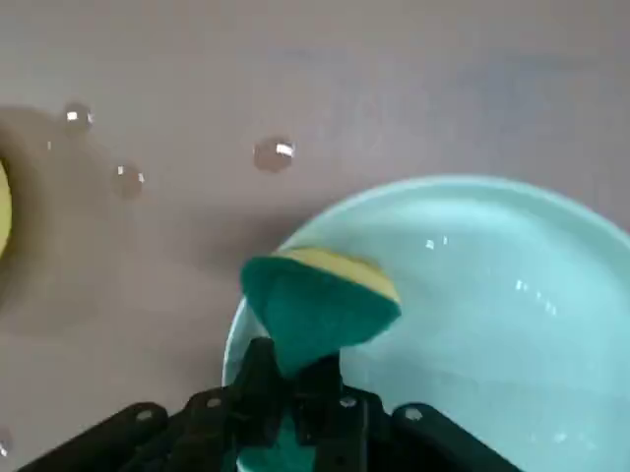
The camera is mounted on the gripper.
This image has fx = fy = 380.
Input: In terms of distance to the camera, which is greater: the sponge at [321, 300] or point [441, 250]?
Output: Point [441, 250]
